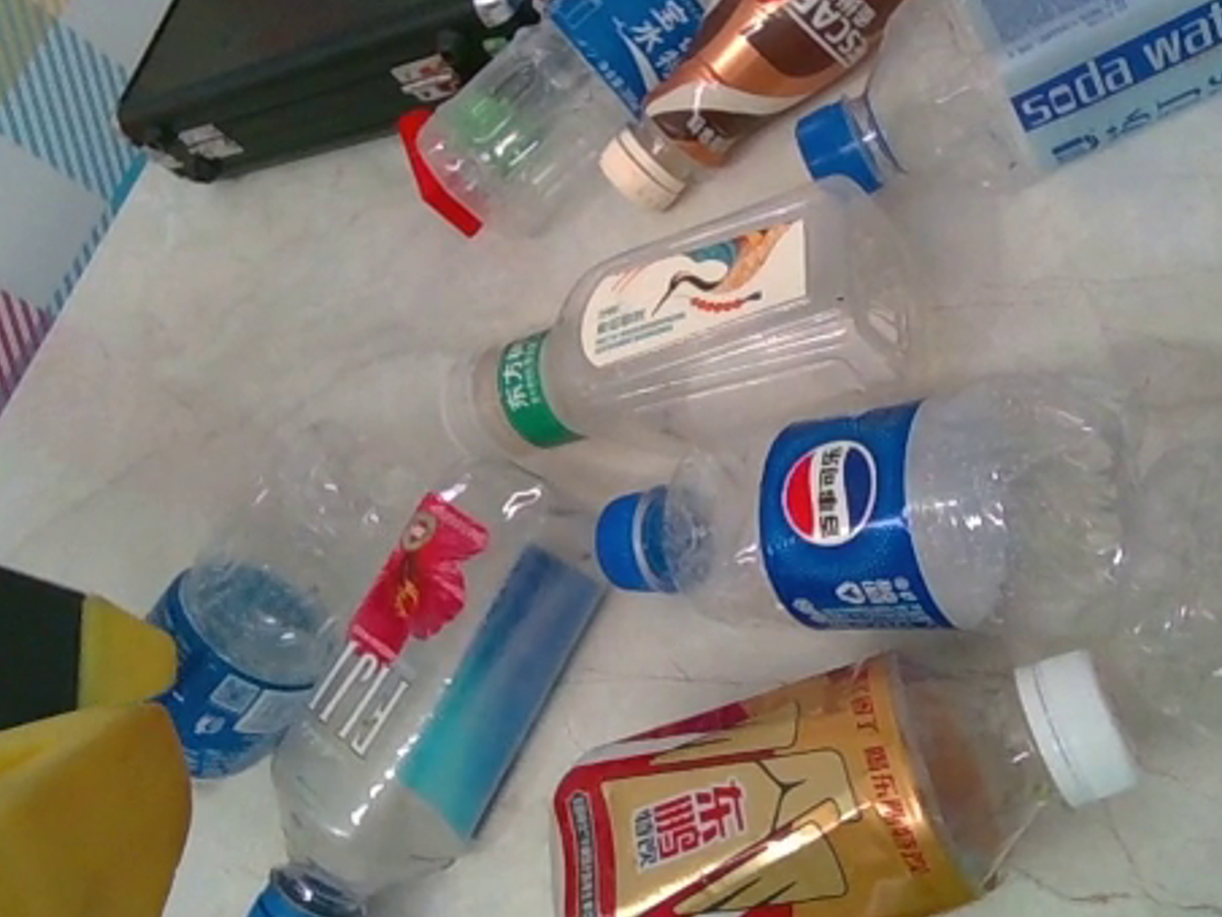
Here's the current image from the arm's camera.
Before the grasp: does the Pepsi bottle seen at 963,509 fit within a 8.1 centimeters grip aperture? Answer yes or no.
yes
How far off is the Pepsi bottle seen at 963,509 from whoever took this picture?
23.8 centimeters
